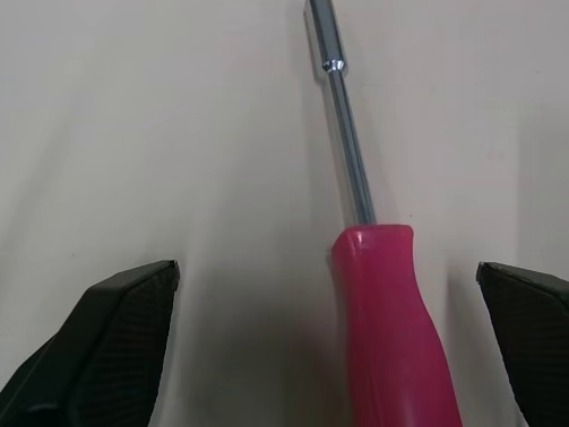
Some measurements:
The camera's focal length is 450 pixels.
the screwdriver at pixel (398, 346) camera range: 3.5 inches
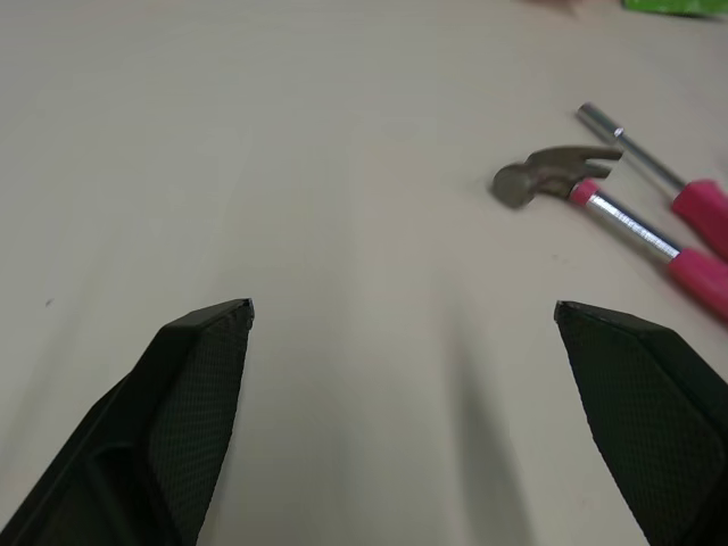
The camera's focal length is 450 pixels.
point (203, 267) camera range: 5.7 inches
